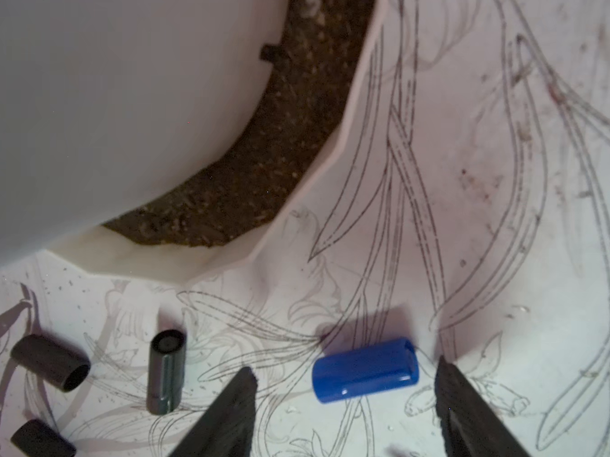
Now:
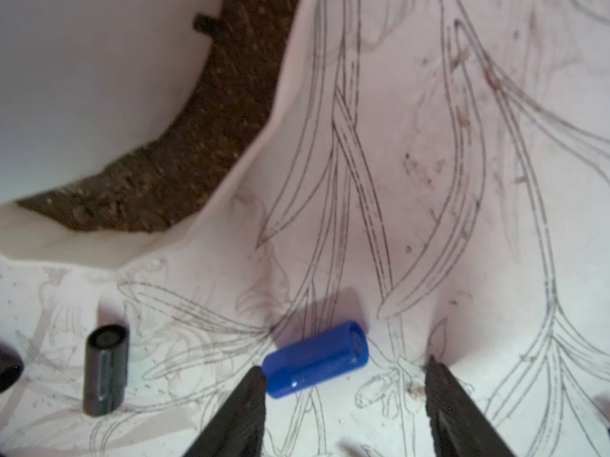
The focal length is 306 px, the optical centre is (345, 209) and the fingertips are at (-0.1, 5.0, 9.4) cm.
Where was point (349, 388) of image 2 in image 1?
[399, 396]
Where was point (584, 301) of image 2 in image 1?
out of view
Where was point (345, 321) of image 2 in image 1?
[398, 335]
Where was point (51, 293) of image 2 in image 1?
[116, 299]
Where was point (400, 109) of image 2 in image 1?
[457, 125]
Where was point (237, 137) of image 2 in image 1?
[295, 156]
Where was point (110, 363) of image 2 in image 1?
[171, 366]
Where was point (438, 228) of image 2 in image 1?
[495, 242]
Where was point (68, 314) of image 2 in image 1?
[131, 319]
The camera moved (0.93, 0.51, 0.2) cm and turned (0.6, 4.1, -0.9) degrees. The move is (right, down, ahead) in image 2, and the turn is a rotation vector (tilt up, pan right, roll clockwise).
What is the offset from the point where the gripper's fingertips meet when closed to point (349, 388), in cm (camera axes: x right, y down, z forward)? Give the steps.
In image 1: (399, 396)
Lens distortion: small
Without the rotation = (399, 396) rotated by (-0.6, -4.1, 0.9) degrees = (374, 399)
Shift in x = 374 - 349 = 25 px
Pixels from centre = 374 - 345 = 29 px
Depth = (focal length * move right - pixels from centre * move ahead) / shift = (306 * 0.93 - 29 * 0.2) / 25 = (284.58 - 5.8) / 25 = 278.78 / 25 = 11.2 cm
Right of the camera ~ 0.1 cm
Down from the camera ~ 6.2 cm
From the fingertips = (right, down, depth) - fingertips = (0.1, 6.2, 11.2) - (-0.1, 5.0, 9.4) = (0.2, 1.2, 1.8) cm
Between the fingers? maybe
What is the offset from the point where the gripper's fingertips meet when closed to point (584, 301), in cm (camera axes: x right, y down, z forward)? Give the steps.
In image 1: out of view, so can't triangulate
Depth ~ 8.3 cm
Right of the camera = (x - centre x) * depth / focal length = (584 - 345) * 8.3 / 306 = 6.5 cm
Down from the camera = (y - centre y) * depth / focal length = (301 - 209) * 8.3 / 306 = 2.5 cm
From the fingertips = (right, down, depth) - fingertips = (6.5, 2.5, 8.3) - (-0.1, 5.0, 9.4) = (6.6, -2.5, -1.1) cm
Between the fingers? no
